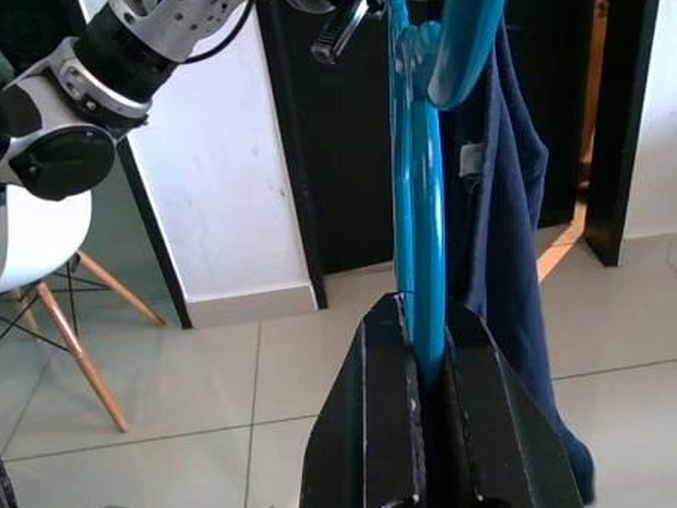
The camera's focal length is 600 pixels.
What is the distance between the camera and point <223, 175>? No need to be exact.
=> 51 in
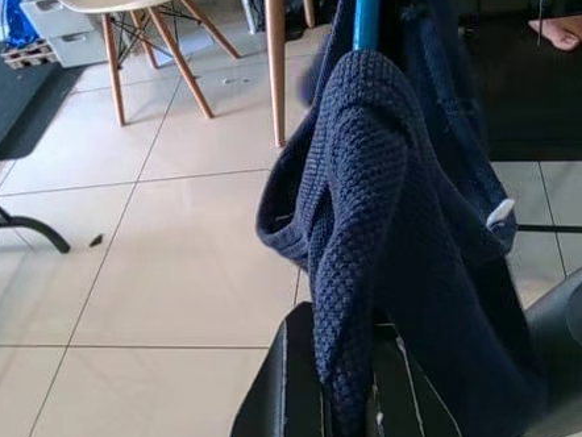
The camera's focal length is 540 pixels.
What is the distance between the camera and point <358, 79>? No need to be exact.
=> 4 in
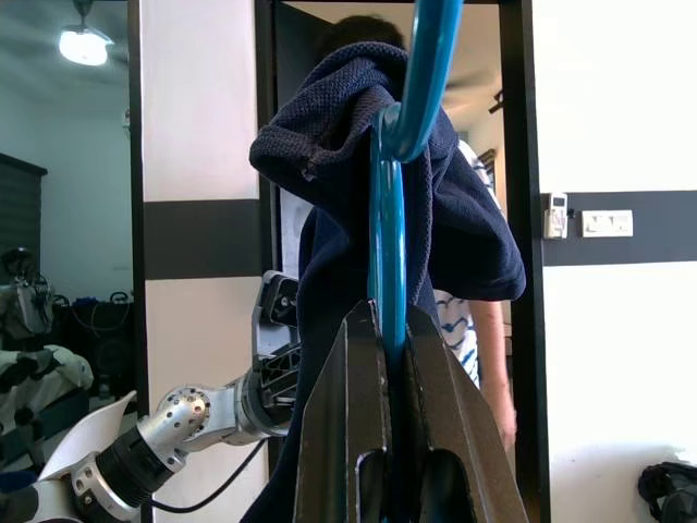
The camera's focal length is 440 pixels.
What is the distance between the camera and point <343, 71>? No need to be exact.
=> 5 in
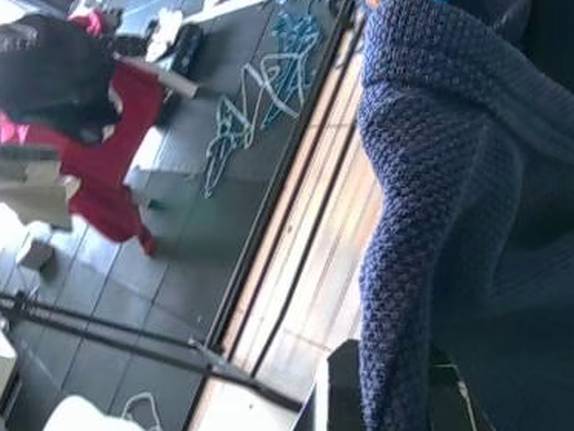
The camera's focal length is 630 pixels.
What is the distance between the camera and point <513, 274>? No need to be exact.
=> 4 in
